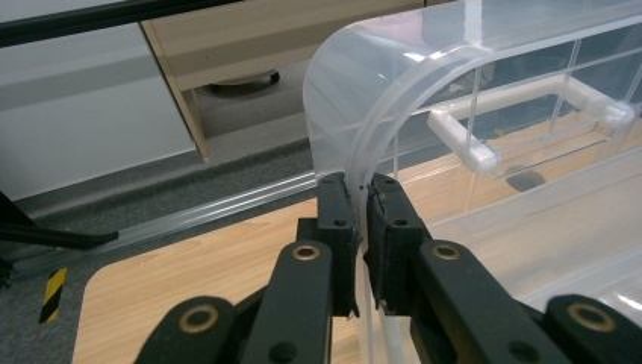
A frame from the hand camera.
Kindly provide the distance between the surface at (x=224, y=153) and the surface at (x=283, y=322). The surface at (x=283, y=322) lies at a distance from the surface at (x=224, y=153) of about 1.47 m.
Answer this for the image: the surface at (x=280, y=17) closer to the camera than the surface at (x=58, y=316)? nope
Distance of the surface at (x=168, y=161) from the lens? Seen from the camera, the surface at (x=168, y=161) lies at a depth of 1.37 m.
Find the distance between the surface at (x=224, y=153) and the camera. Seen from the camera, the surface at (x=224, y=153) lies at a depth of 1.46 m.
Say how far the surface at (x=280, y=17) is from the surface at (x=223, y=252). The estimated distance from the surface at (x=223, y=252) to the surface at (x=280, y=17) is 1.06 m.
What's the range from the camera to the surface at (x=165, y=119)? The distance from the camera to the surface at (x=165, y=119) is 1.25 m.
